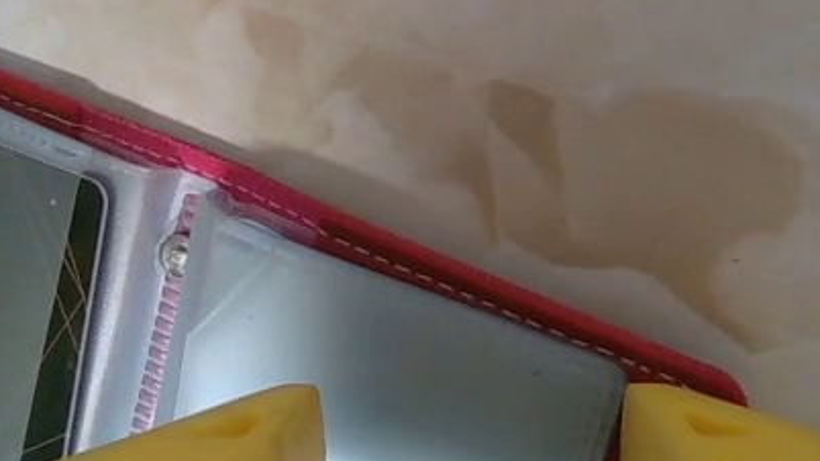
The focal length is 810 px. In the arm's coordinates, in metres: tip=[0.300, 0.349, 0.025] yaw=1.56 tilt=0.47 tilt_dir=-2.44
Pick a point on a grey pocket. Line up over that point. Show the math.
Grey pocket: at (408, 421)
Spot straight below the gripper: (494, 392)
Offset right in the image ≈ -0.011 m
Offset up in the image ≈ -0.005 m
Image right, in the arm's axes = (cos(yaw), sin(yaw)) = (cos(1.56), sin(1.56)) = (0.011, 1.000)
Image up, in the arm's axes = (-sin(yaw), cos(yaw)) = (-1.000, 0.011)
Move = offset right × image right + offset up × image up = -0.011 × (0.011, 1.000) + (-0.005) × (-1.000, 0.011) = (0.005, -0.011) m
Goal = tip + move = (0.300, 0.349) + (0.005, -0.011) = (0.305, 0.338) m
Length of the move = √(0.005² + (-0.011)²) = 0.012 m
Lined up before moving (within 0.02 m)? 0.012 < 0.02, so yes
